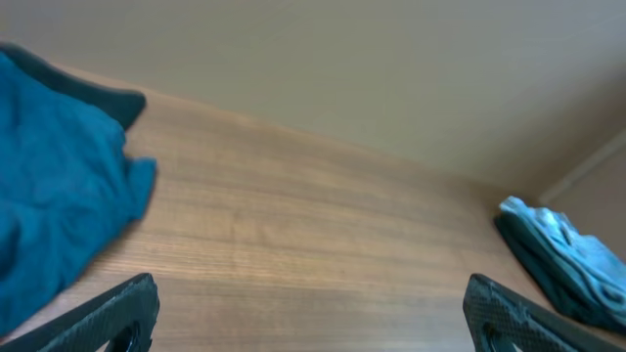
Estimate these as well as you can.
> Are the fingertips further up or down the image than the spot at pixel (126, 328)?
The fingertips are further up in the image.
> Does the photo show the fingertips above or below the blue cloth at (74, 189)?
In the photo, the fingertips are below the blue cloth at (74, 189).
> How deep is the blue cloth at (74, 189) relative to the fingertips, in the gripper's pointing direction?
Looks like 189mm.
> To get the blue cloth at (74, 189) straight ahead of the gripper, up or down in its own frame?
Go down.
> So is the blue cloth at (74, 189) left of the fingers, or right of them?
That's left.
